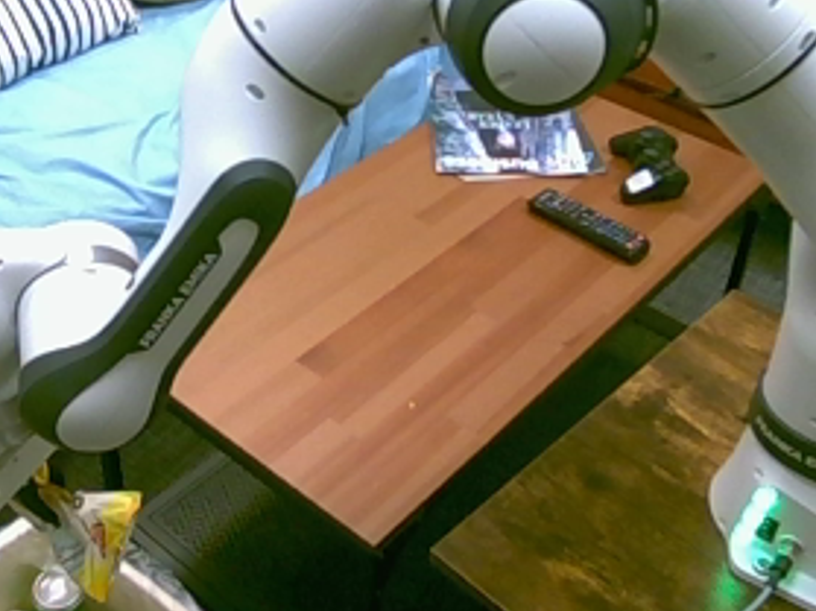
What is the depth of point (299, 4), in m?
0.715
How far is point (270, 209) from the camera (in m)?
0.745
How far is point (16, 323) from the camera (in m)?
0.848
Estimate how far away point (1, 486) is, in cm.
93.6
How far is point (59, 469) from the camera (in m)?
1.010
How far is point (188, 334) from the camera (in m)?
0.775
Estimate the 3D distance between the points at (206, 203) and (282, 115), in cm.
7.4
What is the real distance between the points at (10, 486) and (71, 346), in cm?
23.5
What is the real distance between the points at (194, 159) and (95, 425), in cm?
19.2
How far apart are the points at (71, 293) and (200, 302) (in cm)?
10.5
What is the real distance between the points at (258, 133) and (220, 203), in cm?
5.1
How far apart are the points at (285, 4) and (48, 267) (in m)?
0.266
